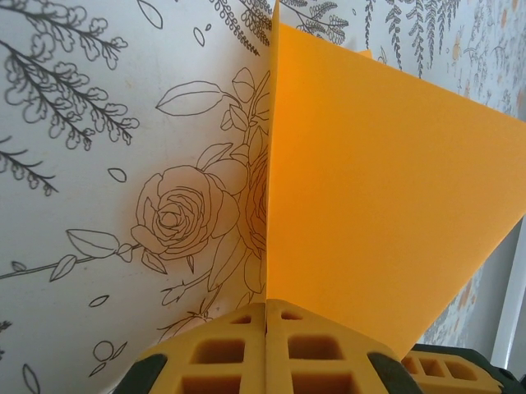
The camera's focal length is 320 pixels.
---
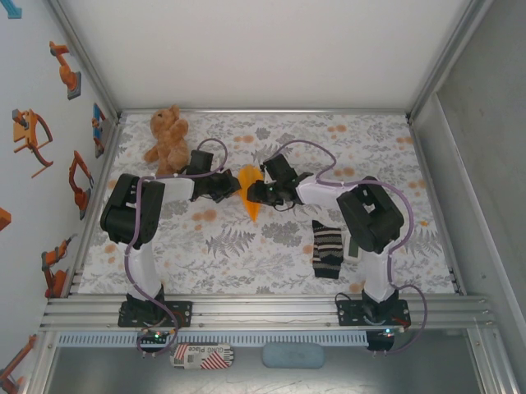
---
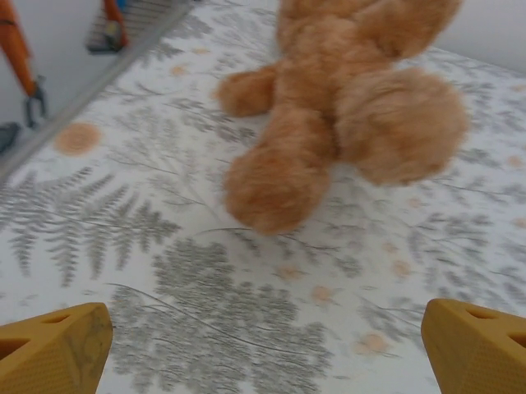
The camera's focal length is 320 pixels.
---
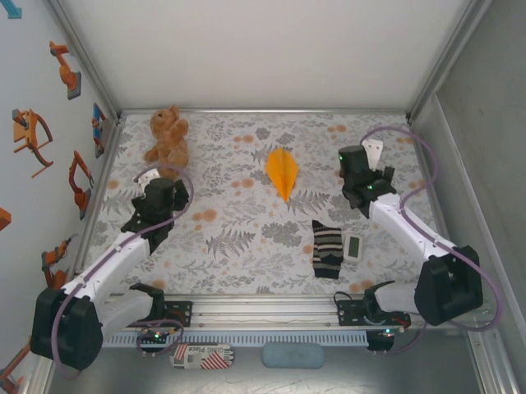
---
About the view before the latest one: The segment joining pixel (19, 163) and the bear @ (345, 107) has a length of 282 mm.
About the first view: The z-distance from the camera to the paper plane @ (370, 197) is 104 mm.
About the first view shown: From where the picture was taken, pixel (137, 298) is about 82 mm away.
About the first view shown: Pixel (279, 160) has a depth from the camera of 107 mm.
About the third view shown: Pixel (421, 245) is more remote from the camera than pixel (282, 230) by 51 mm.
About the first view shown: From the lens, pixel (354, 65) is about 102 mm away.
